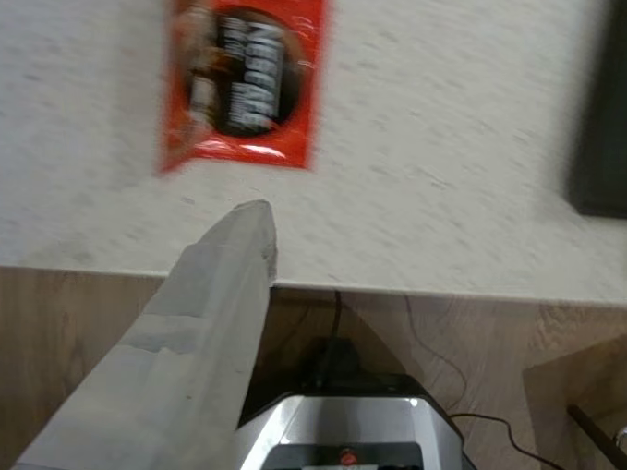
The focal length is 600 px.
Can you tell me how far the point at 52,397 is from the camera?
117.3 centimetres

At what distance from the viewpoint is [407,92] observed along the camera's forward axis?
24.3cm

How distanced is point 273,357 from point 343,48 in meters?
1.002

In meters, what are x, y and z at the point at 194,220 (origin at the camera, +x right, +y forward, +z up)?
(-0.045, 0.244, 0.006)

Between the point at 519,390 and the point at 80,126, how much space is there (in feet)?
4.111

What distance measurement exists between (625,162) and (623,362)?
1233mm

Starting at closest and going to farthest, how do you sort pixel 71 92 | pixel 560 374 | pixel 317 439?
pixel 71 92, pixel 317 439, pixel 560 374

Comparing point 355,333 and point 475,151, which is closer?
point 475,151

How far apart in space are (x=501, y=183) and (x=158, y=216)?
0.144m

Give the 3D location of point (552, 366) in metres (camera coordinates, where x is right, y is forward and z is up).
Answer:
(0.538, 1.280, -0.296)

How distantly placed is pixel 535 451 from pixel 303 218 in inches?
52.53

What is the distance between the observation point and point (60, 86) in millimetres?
224

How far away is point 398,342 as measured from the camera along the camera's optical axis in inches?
47.47

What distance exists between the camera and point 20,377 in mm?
1149

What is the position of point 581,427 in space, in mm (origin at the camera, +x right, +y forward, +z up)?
(611, 1283, -441)

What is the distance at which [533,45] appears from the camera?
0.806 ft

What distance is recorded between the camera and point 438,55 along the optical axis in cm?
24.1

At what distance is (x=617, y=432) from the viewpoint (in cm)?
135.9

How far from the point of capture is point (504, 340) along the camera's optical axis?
1238 millimetres

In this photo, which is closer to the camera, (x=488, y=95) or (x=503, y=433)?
(x=488, y=95)

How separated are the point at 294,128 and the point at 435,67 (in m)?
0.063

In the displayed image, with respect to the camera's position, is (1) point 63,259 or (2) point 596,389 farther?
(2) point 596,389

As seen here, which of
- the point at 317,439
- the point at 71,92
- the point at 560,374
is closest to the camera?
the point at 71,92
